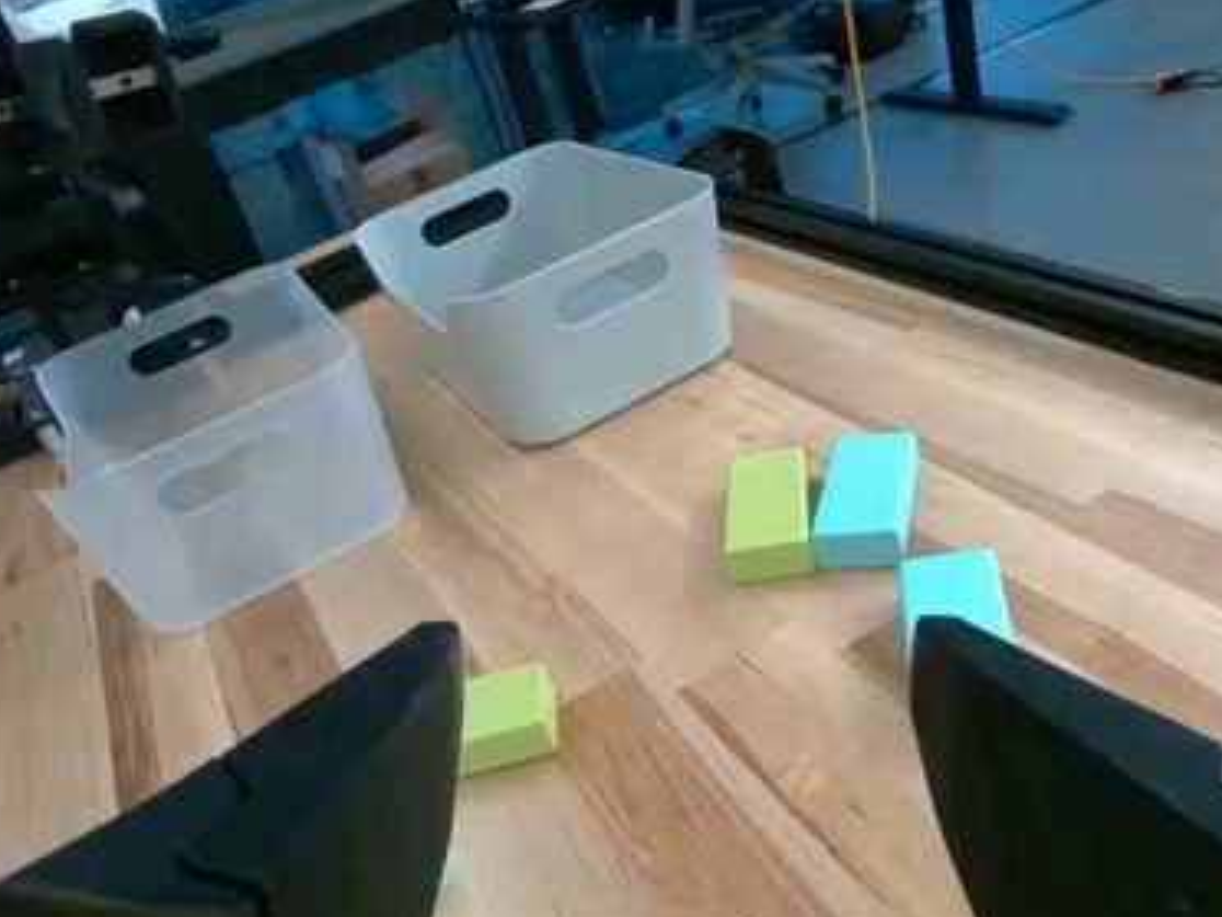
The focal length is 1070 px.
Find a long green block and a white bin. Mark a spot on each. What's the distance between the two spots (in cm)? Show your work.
Long green block: at (763, 488), depth ~ 39.4 cm
White bin: at (231, 461), depth ~ 42.7 cm
Offset across the image ~ 20.8 cm
Depth offset = 42.7 - 39.4 = 3.3 cm
Distance = sqrt(offset across the image**2 + depth offset**2) = sqrt(20.8**2 + 3.3**2) = 21.1 cm
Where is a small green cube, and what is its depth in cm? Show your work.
Location: (507, 708)
Opposite edges: (509, 672), (509, 764)
Size in pixels = 764 - 672 = 92 px
Real size ~ 2.9 cm
Distance from the camera = focal length * real size / size in pixels = 1070 * 2.9 / 92 = 33.7 cm
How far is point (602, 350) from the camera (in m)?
0.48
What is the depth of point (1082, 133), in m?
2.91
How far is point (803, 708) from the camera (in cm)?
31.9
